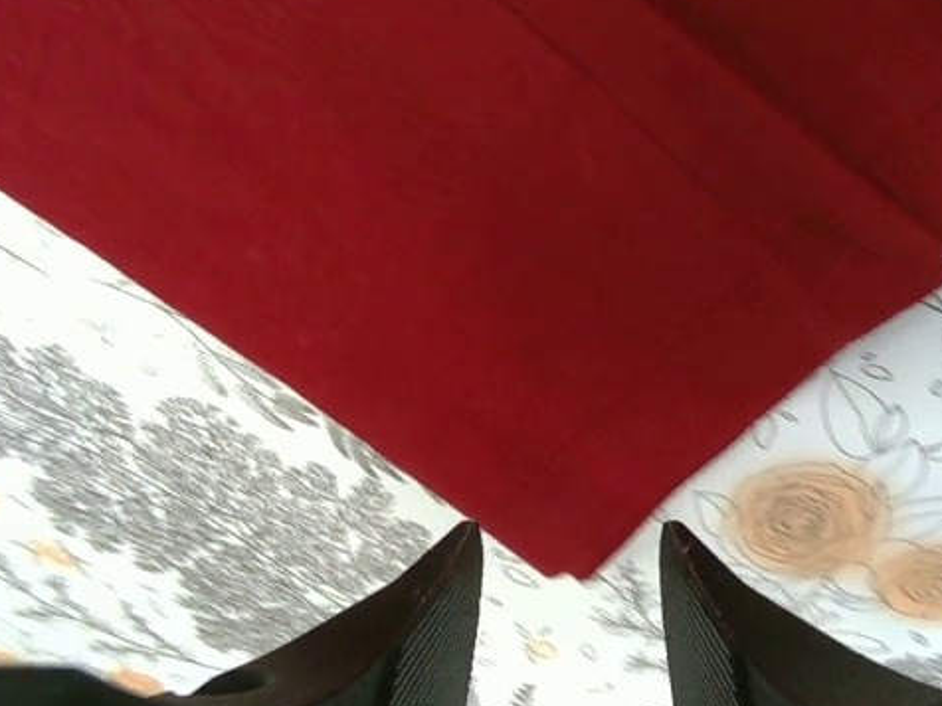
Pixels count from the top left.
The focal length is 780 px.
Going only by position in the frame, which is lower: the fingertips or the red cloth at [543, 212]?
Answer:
The fingertips.
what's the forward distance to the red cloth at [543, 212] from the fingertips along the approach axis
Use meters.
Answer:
Approx. 0.055m.
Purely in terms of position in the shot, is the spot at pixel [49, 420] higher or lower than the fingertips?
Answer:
Higher.
